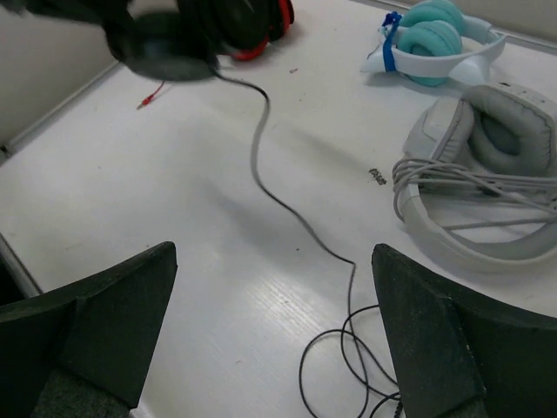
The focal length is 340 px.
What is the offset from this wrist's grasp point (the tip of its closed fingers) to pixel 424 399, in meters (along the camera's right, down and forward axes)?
(0.044, 0.034, -0.056)

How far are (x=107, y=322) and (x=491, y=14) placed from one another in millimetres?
677

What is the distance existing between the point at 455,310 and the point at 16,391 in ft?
0.301

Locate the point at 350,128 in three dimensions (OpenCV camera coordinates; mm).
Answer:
(91, -111, 484)

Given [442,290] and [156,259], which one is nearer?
[442,290]

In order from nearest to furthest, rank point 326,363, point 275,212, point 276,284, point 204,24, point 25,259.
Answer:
point 204,24, point 326,363, point 276,284, point 275,212, point 25,259

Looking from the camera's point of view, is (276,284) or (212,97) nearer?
(276,284)

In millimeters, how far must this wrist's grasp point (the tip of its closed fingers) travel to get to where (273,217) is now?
286

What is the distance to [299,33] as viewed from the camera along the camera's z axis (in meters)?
0.616

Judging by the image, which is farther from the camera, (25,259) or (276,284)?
(25,259)

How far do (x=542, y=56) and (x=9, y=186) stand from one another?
0.849m

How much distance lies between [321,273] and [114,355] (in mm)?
306

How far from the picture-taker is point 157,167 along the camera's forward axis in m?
0.515

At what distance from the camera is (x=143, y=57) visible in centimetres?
23.9

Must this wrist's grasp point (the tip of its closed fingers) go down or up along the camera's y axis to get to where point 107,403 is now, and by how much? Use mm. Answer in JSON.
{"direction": "down", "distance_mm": 35}

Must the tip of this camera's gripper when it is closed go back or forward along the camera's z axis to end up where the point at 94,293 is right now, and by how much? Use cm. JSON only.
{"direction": "back", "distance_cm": 6.1}

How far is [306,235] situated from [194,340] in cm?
17.3

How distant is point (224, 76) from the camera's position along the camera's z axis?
0.594 metres

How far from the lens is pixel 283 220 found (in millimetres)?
430

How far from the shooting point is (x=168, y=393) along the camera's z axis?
35.3 centimetres

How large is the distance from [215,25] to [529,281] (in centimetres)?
37.2

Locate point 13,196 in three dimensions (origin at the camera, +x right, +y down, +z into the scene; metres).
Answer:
(-0.437, -0.016, 0.541)

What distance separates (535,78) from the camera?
1.537 ft

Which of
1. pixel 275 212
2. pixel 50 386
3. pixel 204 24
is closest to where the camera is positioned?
pixel 50 386

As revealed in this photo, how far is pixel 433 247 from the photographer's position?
1.141 ft

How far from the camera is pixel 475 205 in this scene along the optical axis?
39.4cm

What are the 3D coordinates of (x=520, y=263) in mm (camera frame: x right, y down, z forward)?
(214, 52, 309)
